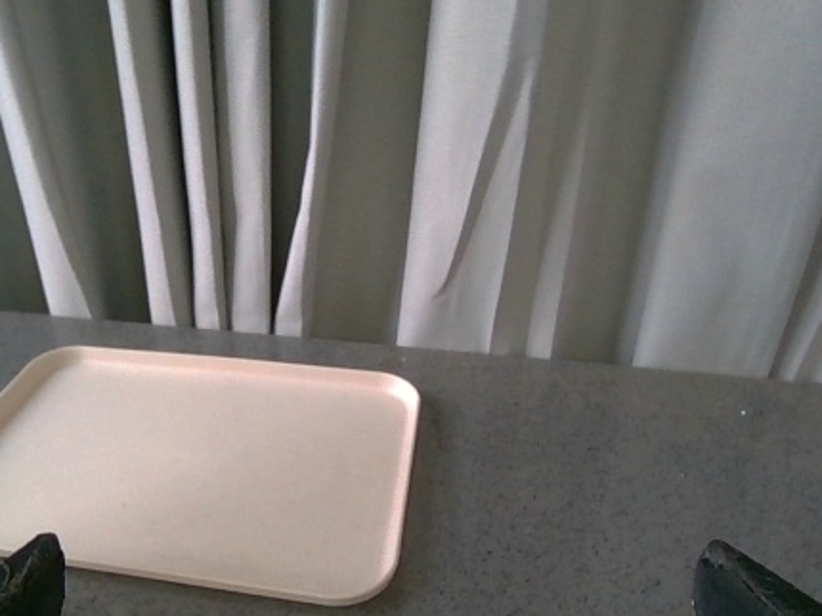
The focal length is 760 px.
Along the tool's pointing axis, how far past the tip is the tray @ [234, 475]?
About 32.8cm
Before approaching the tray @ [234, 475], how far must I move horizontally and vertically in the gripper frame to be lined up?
Left 6.4cm, down 22.9cm
